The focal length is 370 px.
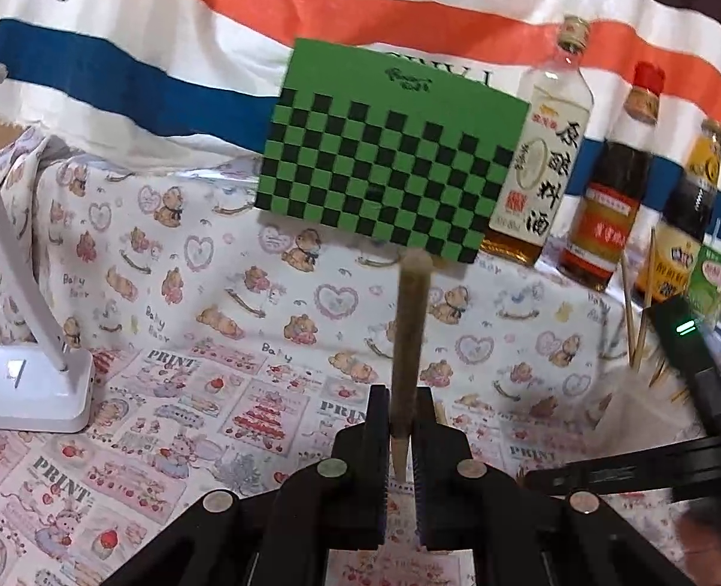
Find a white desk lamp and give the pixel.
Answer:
(20, 381)

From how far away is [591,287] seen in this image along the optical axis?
0.31m

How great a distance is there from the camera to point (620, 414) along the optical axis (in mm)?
264

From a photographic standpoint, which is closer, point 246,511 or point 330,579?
point 246,511

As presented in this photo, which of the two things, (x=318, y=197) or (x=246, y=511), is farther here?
(x=318, y=197)

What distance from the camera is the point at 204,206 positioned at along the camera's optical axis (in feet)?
0.94

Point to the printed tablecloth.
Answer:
(188,441)

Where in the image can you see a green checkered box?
(385, 154)

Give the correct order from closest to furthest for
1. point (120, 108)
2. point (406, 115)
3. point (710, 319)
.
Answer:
point (406, 115), point (120, 108), point (710, 319)

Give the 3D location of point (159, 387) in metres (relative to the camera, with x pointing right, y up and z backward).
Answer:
(-0.169, -0.077, -0.267)

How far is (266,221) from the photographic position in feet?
0.93

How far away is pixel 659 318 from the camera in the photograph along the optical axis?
143 millimetres

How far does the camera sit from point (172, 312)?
312mm

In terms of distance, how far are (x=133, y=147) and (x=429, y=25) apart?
0.979 ft

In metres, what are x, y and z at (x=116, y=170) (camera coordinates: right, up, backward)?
(-0.234, 0.116, -0.280)

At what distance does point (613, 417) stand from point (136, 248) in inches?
18.99

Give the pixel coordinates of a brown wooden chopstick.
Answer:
[409, 334]

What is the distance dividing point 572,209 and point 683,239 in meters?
0.14

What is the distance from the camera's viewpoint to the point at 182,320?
31.6cm

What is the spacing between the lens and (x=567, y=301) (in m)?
0.29

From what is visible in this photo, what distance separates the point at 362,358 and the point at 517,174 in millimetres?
214

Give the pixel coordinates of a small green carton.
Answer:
[712,286]
